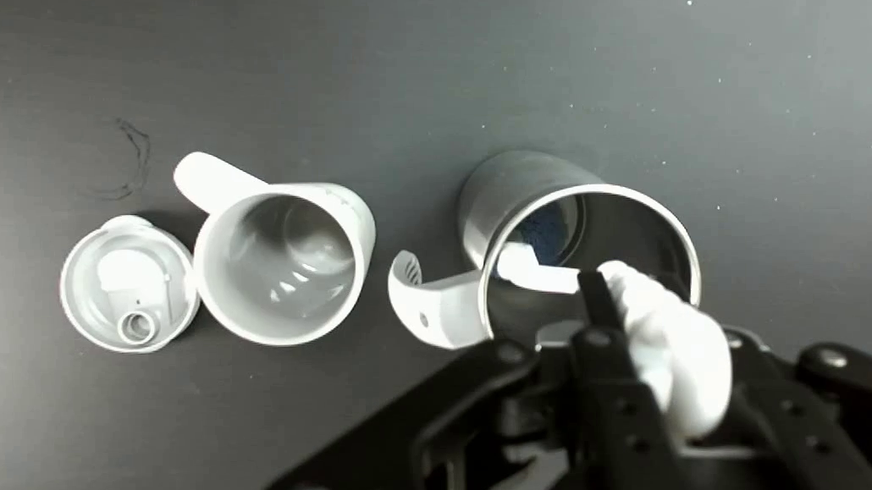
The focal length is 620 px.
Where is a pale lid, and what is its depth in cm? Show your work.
Position in the image: (129, 276)
Edges: (88, 235), (172, 340)
Span in the image = sqrt((172 - 88)^2 + (340 - 235)^2) = 134 px
Real span ≈ 8.9 cm
Distance from the camera = focal length * real span / span in the image = 620 * 8.9 / 134 = 41.2 cm
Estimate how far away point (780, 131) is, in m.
0.47
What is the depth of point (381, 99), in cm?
43.3
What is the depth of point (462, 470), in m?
0.11
